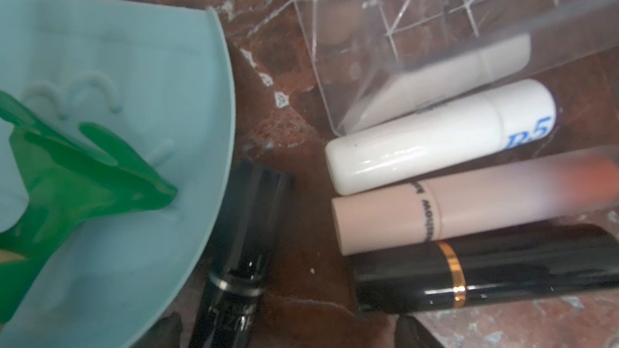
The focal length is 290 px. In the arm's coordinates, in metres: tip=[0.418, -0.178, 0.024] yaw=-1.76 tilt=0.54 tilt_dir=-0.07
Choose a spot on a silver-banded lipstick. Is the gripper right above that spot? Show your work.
Silver-banded lipstick: at (233, 278)
Spot straight below the gripper: (287, 315)
Offset right in the image: about -0.017 m
Offset up in the image: about 0.018 m
Image right, in the arm's axes = (cos(yaw), sin(yaw)) = (cos(-1.76), sin(-1.76)) = (-0.188, -0.982)
Image up, in the arm's axes = (-sin(yaw), cos(yaw)) = (0.982, -0.188)
Move = offset right * image right + offset up * image up = -0.017 * (-0.188, -0.982) + 0.018 * (0.982, -0.188) = (0.021, 0.013) m
Target = tip + move = (0.418, -0.178) + (0.021, 0.013) = (0.439, -0.165) m
Distance to move = sqrt(0.021^2 + 0.013^2) = 0.025 m
Lined up (within 0.02 m)? 0.025 >= 0.02, so no
